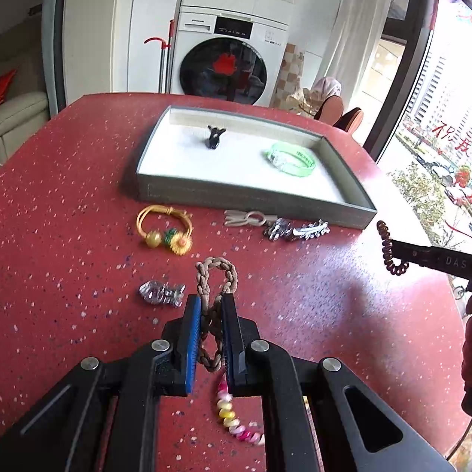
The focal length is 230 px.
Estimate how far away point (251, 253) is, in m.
0.21
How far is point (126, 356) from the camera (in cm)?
13.9
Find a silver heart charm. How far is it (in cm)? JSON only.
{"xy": [161, 293], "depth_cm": 17.1}
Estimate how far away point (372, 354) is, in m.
0.16
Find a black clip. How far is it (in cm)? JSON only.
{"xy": [214, 137], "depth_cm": 31.5}
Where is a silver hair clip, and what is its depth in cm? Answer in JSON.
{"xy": [297, 230], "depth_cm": 23.0}
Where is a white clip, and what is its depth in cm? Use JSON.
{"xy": [244, 218], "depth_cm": 23.5}
